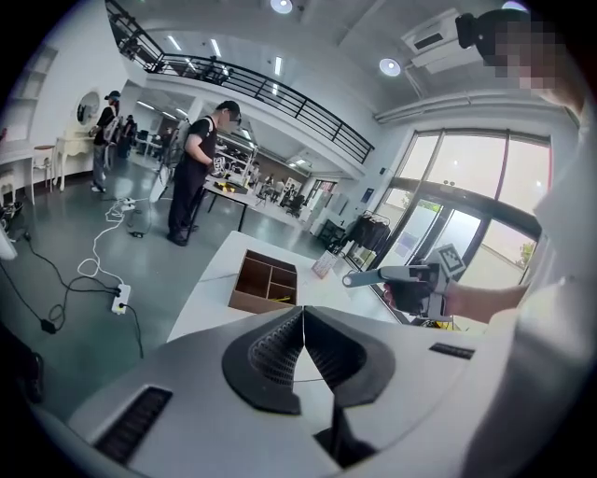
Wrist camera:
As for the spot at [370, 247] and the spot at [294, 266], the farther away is the spot at [370, 247].
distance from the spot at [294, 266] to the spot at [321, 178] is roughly 5.46 metres
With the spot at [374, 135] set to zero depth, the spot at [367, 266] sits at -0.52 metres.
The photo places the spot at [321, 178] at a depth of 5.33 metres.
